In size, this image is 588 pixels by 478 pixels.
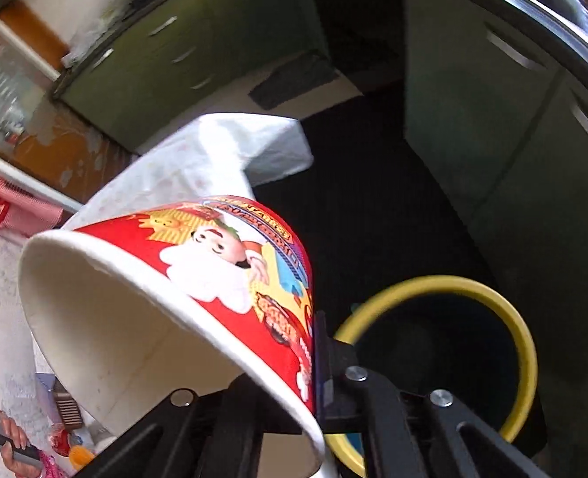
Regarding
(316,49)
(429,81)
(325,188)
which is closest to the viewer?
(429,81)

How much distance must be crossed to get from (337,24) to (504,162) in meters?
0.838

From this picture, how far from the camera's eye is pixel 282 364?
6.5 centimetres

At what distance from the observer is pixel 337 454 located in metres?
0.207

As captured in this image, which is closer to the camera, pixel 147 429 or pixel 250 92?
pixel 147 429

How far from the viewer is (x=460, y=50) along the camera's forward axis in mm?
369

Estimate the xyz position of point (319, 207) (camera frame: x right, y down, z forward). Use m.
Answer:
(0.096, -0.119, 1.014)

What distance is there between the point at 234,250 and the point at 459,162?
749 millimetres

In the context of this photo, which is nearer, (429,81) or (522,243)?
(522,243)

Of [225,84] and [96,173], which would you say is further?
[225,84]

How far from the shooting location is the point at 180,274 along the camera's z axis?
0.205ft

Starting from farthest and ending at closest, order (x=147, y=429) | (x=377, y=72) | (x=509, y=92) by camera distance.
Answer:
1. (x=377, y=72)
2. (x=509, y=92)
3. (x=147, y=429)

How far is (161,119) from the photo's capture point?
4.529 ft

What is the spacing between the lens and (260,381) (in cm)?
5.7

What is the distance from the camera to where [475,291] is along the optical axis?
0.717 ft

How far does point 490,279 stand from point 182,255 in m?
0.955

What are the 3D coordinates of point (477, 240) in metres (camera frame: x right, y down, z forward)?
(0.578, -0.001, 0.716)

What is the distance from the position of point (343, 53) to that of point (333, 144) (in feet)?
1.429

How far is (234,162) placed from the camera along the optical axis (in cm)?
31.5

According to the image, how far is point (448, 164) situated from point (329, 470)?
0.801 metres

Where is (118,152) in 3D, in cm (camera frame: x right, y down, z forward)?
(-109.8, -54.9, 137.7)

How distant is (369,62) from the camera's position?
2.703ft

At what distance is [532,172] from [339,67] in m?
1.069
